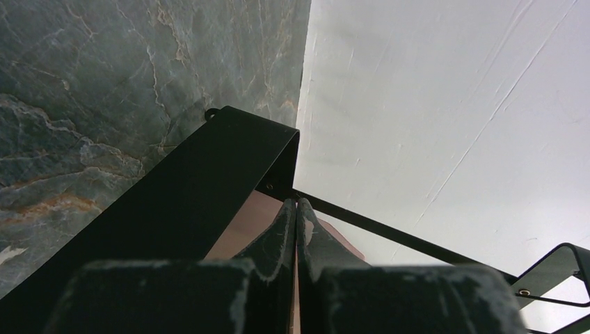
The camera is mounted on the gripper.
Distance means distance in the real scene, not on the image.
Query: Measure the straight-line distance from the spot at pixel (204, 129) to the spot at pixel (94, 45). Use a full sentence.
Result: In the real scene, the spot at pixel (204, 129) and the spot at pixel (94, 45) are separated by 6.5 cm, point to point.
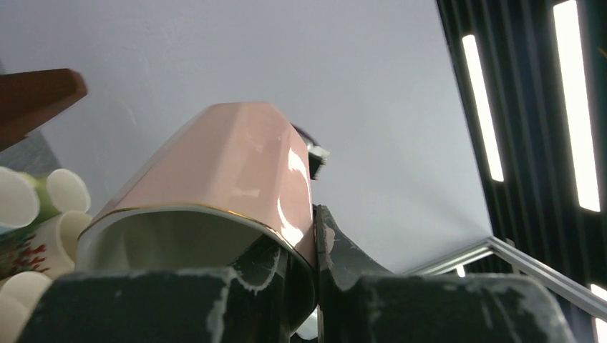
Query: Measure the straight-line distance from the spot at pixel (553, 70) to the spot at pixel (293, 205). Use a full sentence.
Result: In the real scene, the spot at pixel (553, 70) and the spot at pixel (293, 205) are separated by 226.2 cm, point to point.
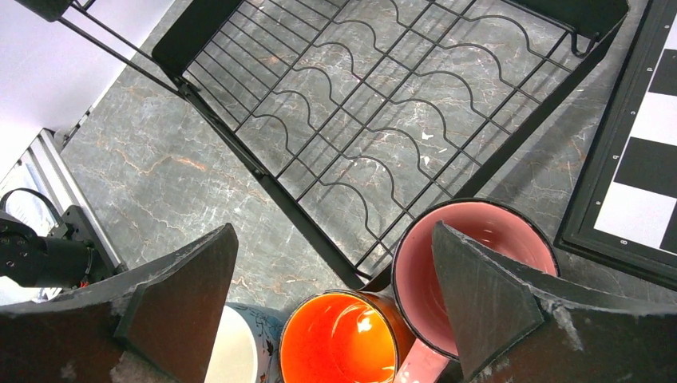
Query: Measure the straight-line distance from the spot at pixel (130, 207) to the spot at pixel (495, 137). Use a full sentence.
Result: In the real scene, the spot at pixel (130, 207) and the spot at pixel (495, 137) are separated by 46.6 cm, point to point.
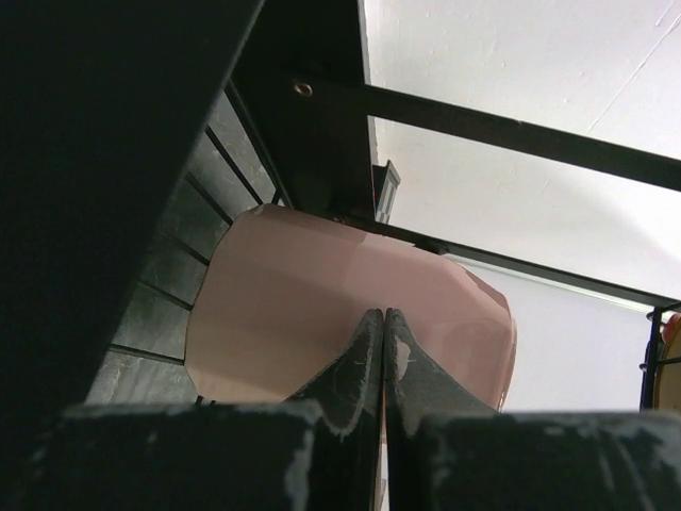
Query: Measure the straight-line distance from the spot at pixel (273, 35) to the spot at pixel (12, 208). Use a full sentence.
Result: In the real scene, the spot at pixel (273, 35) and the spot at pixel (12, 208) are separated by 8.7 cm, point to point.
